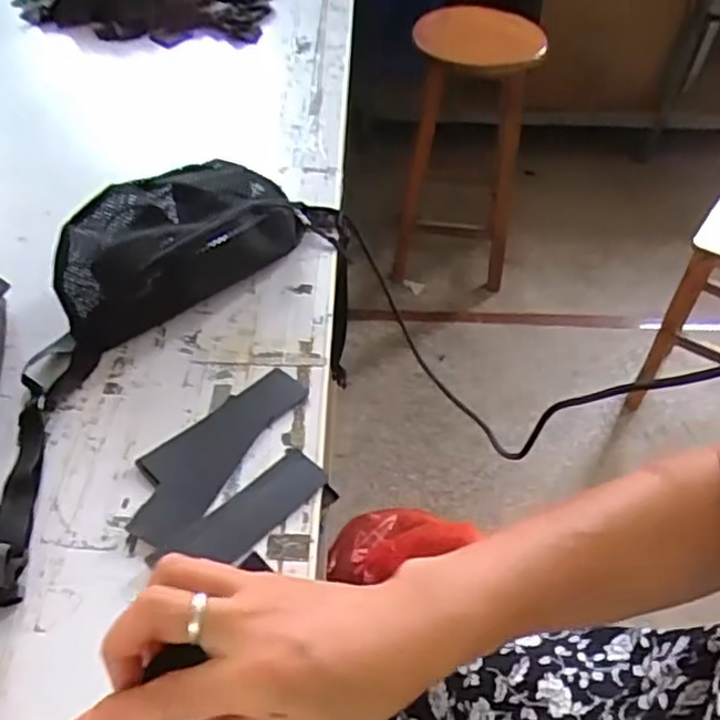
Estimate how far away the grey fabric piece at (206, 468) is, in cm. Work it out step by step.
Opposite edges: (128, 523), (307, 394)
Actual size ~ 18.6 cm
Apparent size = sqrt((307 - 128)**2 + (523 - 394)**2) = 221 px
Focal length ~ 700 px
Distance from the camera = focal length * actual size / apparent size = 700 * 18.6 / 221 = 58.9 cm
